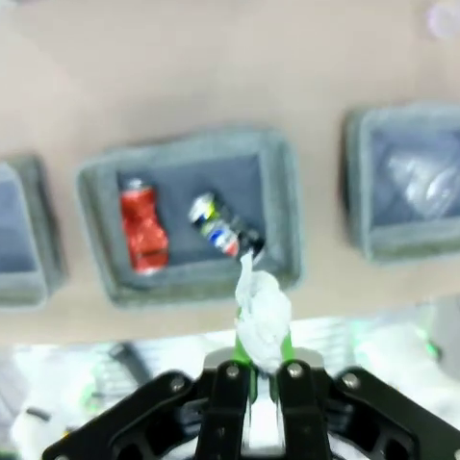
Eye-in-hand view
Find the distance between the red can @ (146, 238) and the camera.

The camera is 48.4 centimeters from the red can @ (146, 238).

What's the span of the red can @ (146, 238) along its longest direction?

Roughly 13.6 centimeters.

